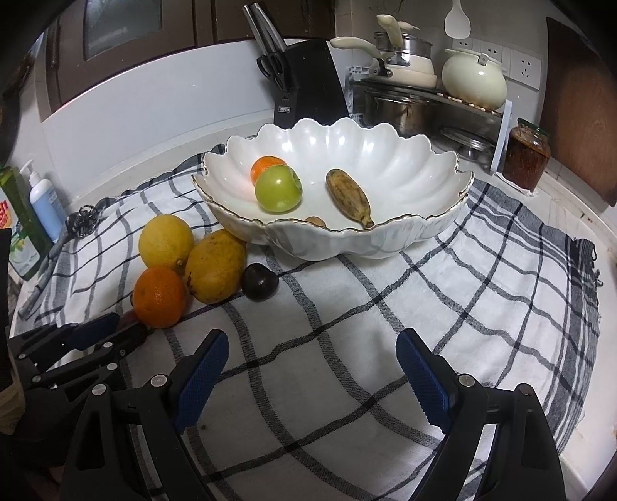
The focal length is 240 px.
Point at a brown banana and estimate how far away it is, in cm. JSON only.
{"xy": [350, 199], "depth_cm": 22.0}
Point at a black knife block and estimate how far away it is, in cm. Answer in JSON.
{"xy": [316, 96], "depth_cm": 39.5}
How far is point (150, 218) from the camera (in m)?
0.27
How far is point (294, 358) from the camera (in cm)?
14.5
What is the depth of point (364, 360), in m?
0.14
